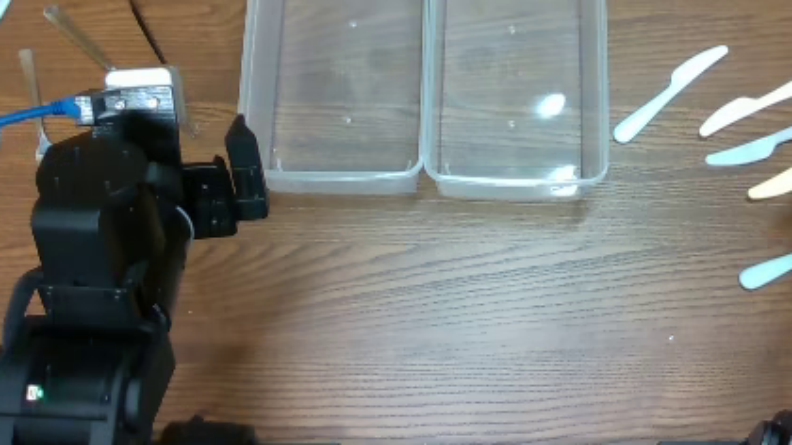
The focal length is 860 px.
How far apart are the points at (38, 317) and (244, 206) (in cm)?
16.9
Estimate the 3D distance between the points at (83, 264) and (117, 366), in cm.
5.7
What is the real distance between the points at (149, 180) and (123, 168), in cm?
1.6
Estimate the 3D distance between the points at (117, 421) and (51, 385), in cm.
3.9
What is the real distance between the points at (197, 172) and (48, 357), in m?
0.164
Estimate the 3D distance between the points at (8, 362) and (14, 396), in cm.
1.8
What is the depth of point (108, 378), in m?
0.443
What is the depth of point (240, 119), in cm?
65.4
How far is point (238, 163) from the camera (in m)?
0.613
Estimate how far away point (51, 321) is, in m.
0.483
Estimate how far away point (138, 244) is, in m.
0.483
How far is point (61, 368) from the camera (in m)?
0.445
